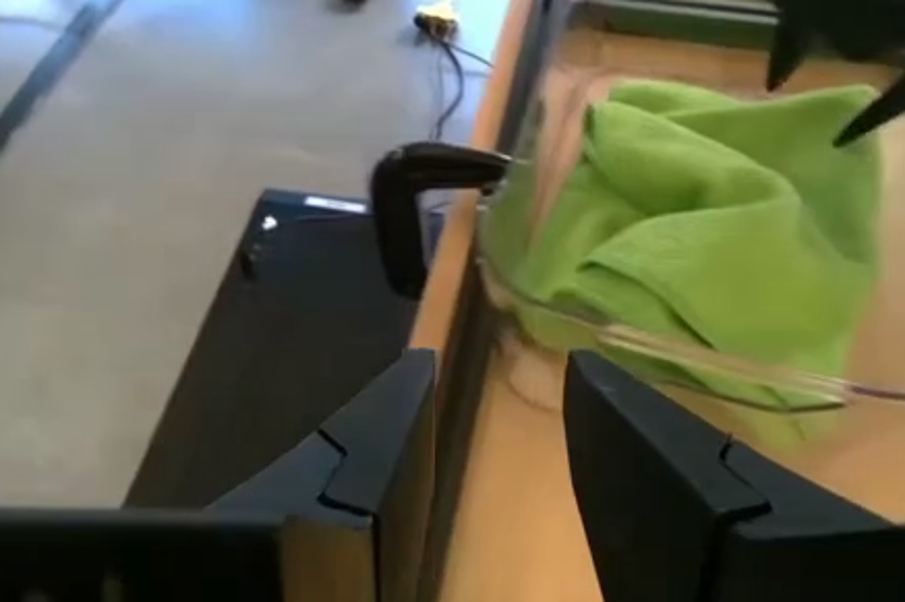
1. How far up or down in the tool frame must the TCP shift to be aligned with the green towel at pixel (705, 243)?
3.1 cm down
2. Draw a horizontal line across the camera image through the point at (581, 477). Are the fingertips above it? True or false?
true
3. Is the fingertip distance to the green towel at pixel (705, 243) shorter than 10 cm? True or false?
false
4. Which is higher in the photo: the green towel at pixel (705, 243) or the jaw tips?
the green towel at pixel (705, 243)
